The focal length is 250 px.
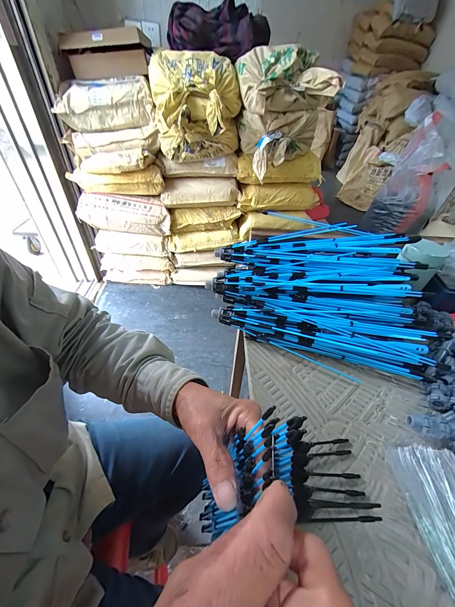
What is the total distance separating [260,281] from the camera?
0.377 m

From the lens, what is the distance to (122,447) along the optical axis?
44.1 cm

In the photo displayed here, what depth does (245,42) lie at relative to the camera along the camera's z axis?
95.7 cm

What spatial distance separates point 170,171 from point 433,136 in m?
1.807

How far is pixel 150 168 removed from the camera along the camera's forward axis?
3.775 ft

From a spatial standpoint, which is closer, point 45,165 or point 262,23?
point 262,23

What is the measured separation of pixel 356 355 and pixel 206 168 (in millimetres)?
1153

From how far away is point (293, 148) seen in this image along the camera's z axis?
1.150 meters

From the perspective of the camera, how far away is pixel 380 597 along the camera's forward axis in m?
0.204

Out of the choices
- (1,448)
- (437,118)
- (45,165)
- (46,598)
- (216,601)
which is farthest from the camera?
(437,118)

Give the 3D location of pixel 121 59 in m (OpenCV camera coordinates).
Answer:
(-0.453, -1.044, 1.062)

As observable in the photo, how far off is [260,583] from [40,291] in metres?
0.287

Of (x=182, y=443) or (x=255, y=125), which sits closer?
(x=182, y=443)

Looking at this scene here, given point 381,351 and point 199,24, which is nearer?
point 381,351

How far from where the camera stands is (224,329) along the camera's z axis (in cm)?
134.6

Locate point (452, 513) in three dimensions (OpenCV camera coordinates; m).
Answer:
(0.225, 0.209, 0.247)

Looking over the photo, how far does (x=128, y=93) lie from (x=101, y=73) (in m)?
0.225

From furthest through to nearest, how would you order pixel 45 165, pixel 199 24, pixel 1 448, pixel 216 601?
pixel 45 165 → pixel 199 24 → pixel 1 448 → pixel 216 601

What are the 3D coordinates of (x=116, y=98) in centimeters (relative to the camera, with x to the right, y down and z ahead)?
(-45.5, -84.2, 101.5)

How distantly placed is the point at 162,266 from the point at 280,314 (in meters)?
1.251

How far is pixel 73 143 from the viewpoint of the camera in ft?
3.547

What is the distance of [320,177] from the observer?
1.215 meters

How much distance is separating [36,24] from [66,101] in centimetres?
20.9
